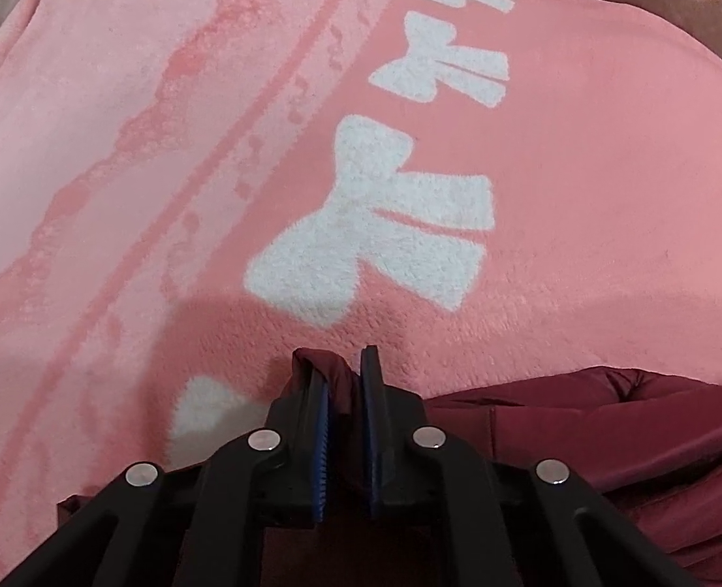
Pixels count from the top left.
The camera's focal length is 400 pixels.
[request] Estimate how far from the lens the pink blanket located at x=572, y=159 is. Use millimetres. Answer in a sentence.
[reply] The pink blanket located at x=572, y=159 appears at a camera distance of 207 millimetres.
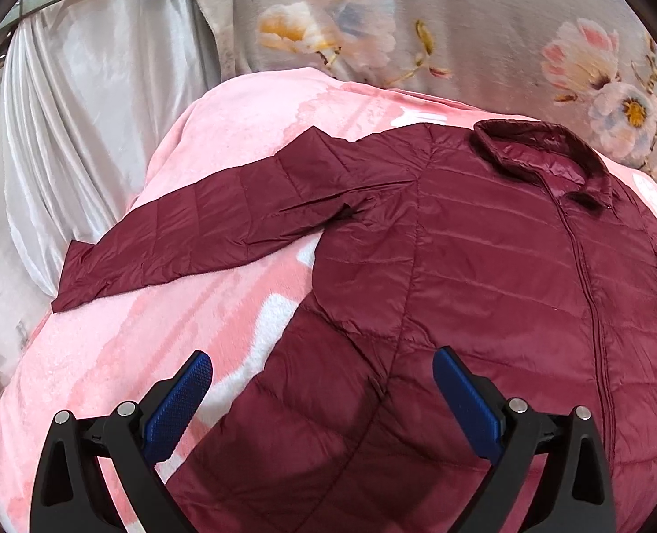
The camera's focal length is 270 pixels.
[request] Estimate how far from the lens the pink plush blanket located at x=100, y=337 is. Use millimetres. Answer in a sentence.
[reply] The pink plush blanket located at x=100, y=337 appears at a camera distance of 197 millimetres.
